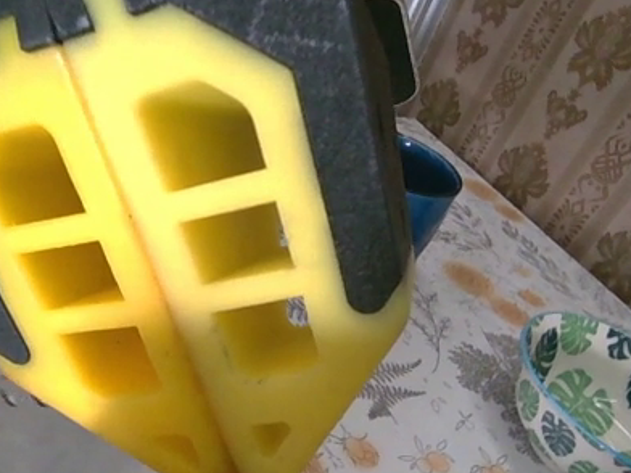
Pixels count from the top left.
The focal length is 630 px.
Prompt: How far back from the lens is the spot at pixel <457, 111>? Measure in centimeters.
Response: 74.4 centimeters

Prompt: Give me the depth of the spot at pixel <107, 176>. Measure in centimeters.
Response: 5.8 centimeters

Prompt: how far is the spot at pixel <132, 79> from the spot at pixel <457, 111> in real life
Measure in centimeters.
Response: 72.3 centimeters

Prompt: What's the z-distance of the spot at pixel <567, 185> from the camera? Measure in centimeters.
Response: 63.5 centimeters

Prompt: Find the distance between the spot at pixel <197, 377> and the camera. Measure in centimeters.
Response: 6.9 centimeters

Prompt: Identify the one closer to the camera: the spot at pixel <503, 32> or the spot at pixel <132, 79>.
Response: the spot at pixel <132, 79>

Prompt: What's the distance from my viewpoint to the spot at pixel <557, 177>? Measure in centimeters.
Response: 64.3 centimeters

